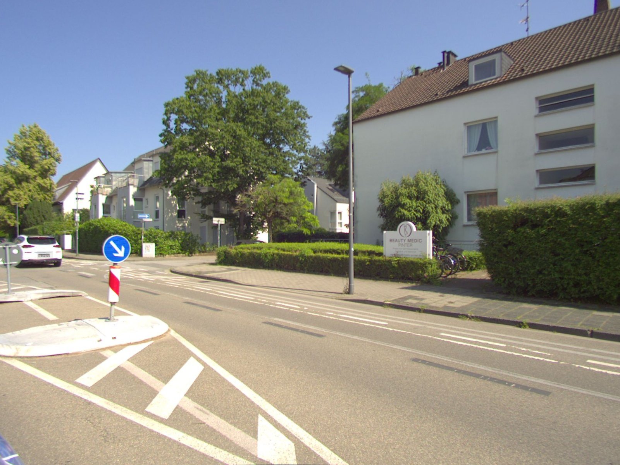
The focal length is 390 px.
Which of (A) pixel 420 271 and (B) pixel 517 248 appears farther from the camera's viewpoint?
(A) pixel 420 271

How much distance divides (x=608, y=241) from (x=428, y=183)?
7869 millimetres

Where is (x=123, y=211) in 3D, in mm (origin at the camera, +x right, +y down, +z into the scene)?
(-18764, -2000, 37704)

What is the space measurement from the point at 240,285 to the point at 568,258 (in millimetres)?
8216

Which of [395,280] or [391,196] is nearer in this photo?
[395,280]

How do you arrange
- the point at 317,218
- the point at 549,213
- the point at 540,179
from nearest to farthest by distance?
the point at 549,213, the point at 540,179, the point at 317,218

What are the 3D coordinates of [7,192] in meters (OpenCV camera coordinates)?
(-45.74, -5.94, 55.75)

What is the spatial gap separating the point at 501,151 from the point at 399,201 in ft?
14.4

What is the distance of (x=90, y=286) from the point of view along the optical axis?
1021cm

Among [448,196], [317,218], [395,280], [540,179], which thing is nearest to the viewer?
[395,280]

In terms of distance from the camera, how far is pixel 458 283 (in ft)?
36.9

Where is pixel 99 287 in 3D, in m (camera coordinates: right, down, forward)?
(-5.66, 1.44, 10.06)

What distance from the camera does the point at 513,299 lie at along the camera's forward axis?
8745 mm

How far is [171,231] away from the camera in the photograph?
28376 mm

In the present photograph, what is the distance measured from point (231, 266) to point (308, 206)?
599cm

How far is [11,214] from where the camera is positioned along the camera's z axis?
2196 inches

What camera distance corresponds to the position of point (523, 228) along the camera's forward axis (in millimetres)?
9522

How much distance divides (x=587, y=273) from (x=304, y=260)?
9180mm

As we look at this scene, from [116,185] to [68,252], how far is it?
91.9ft

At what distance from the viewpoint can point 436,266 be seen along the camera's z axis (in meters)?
12.1

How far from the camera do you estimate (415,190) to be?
16.1 metres

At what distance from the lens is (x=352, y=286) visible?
10780 millimetres

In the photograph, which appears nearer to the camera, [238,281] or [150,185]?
[238,281]
